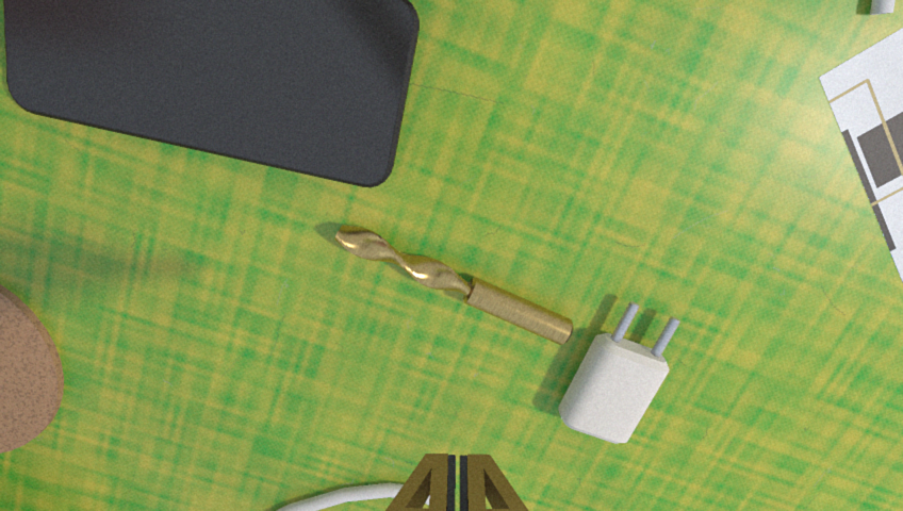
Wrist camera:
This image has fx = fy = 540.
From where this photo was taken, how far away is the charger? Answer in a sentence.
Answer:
The depth is 0.225 meters.
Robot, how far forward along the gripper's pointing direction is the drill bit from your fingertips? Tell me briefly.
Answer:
About 0.108 meters, forward only.
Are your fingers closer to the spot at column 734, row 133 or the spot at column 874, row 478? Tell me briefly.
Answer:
The nearer one: the spot at column 734, row 133.
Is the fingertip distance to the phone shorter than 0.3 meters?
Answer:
yes
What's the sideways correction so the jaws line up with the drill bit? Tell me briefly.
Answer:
0.003 meters to the left or so.
